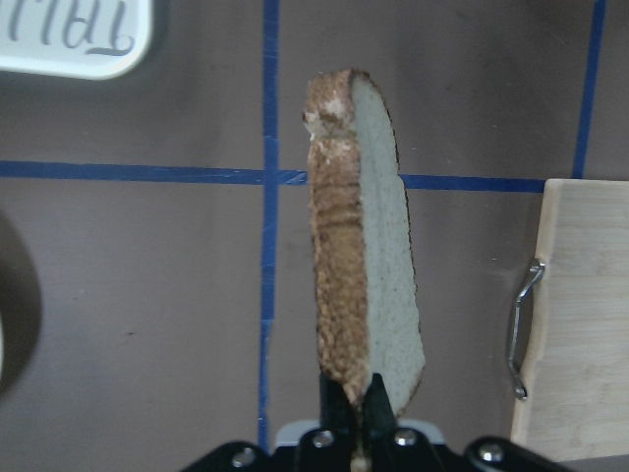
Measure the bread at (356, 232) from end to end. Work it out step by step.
True size ≈ 8.9 cm
Edges: (339, 71), (372, 371)
Size in the image = √((372 - 339)² + (371 - 71)²) = 302 px
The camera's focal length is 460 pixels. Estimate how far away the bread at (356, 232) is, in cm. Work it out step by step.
Depth = focal length × true size / size in the image = 460 × 8.9 / 302 = 13.6 cm
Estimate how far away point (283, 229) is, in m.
0.317
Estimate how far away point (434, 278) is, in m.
0.347
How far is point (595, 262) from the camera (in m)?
0.352
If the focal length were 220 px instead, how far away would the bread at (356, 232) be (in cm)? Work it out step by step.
Depth = focal length × true size / size in the image = 220 × 8.9 / 302 = 6.5 cm
